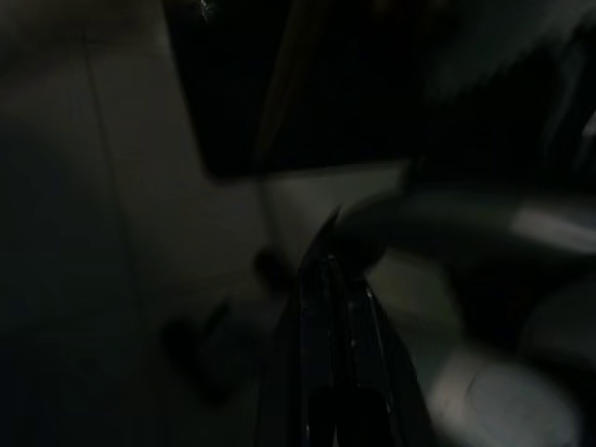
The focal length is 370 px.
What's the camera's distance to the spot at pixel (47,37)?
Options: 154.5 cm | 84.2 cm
84.2 cm
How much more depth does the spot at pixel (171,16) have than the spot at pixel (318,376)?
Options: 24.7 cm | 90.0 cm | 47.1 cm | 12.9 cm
90.0 cm
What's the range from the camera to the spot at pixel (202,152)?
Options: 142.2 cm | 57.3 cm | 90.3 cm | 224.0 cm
90.3 cm
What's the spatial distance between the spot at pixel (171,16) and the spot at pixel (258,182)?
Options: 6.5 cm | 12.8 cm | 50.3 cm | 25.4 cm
50.3 cm
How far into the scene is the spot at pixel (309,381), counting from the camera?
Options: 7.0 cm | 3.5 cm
7.0 cm
